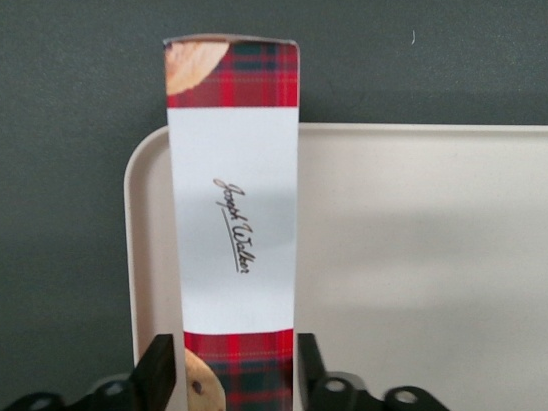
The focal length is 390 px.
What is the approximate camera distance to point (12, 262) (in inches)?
8.13

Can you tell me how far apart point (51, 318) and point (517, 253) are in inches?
10.68

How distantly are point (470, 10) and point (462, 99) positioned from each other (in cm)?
4.5

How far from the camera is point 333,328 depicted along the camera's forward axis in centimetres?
22.6

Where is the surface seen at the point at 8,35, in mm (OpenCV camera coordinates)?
(-133, -85, 192)

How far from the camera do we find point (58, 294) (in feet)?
0.69

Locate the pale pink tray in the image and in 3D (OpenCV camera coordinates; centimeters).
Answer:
[438,276], at (9.6, 4.1, 22.7)

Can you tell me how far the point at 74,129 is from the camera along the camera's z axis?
0.20m

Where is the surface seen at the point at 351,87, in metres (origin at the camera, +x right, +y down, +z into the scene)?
(0.041, -0.062, 0.210)

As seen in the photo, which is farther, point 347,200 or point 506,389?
point 506,389

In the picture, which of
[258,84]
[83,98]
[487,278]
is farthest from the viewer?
[487,278]

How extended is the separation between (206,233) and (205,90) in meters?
0.04

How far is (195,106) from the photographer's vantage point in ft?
0.37

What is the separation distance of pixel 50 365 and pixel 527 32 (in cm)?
32.2

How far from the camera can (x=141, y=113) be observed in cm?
20.2

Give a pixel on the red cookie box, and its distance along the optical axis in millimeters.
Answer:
(232, 227), 123 millimeters

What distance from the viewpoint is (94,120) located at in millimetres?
201

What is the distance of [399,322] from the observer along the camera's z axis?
0.23 m

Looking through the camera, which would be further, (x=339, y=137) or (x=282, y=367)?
(x=339, y=137)
